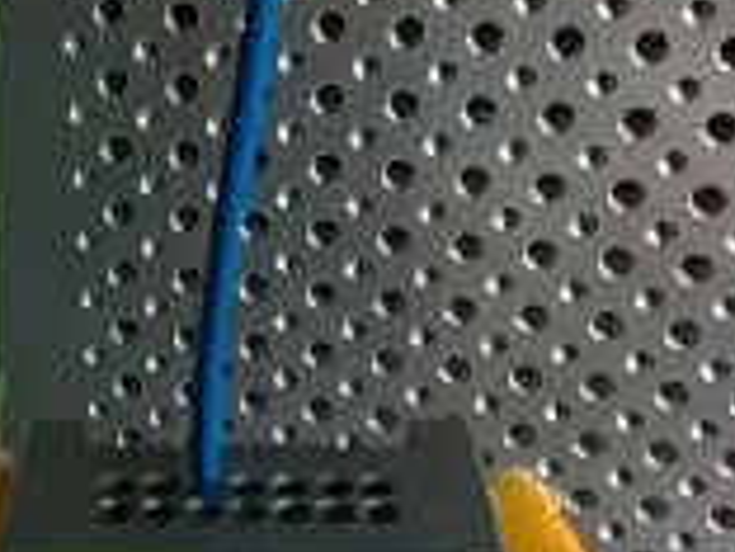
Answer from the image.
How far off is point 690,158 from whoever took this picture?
37.7cm
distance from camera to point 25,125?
39.8cm
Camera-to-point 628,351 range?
40.6cm
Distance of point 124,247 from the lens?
41.2cm
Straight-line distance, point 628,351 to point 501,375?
3.6cm
